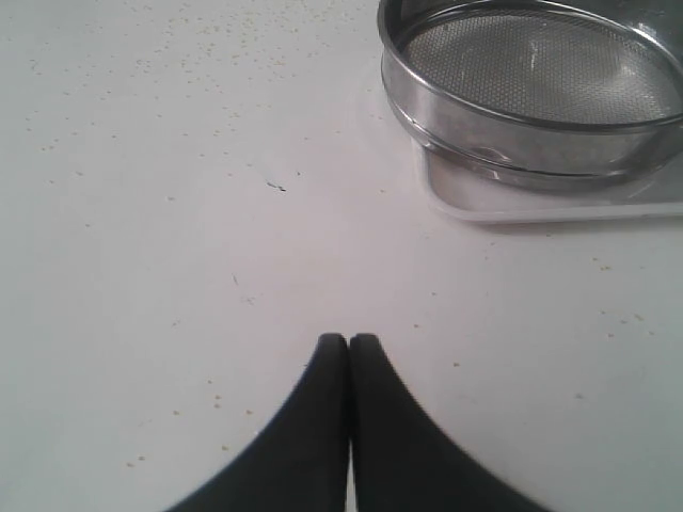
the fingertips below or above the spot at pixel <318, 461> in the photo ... Above
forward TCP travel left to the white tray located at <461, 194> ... 194 mm
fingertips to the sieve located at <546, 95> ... Right by 131 mm, then up by 35 mm, then forward by 247 mm
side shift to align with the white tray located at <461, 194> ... Right by 69 mm
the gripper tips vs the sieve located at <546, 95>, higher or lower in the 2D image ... Lower
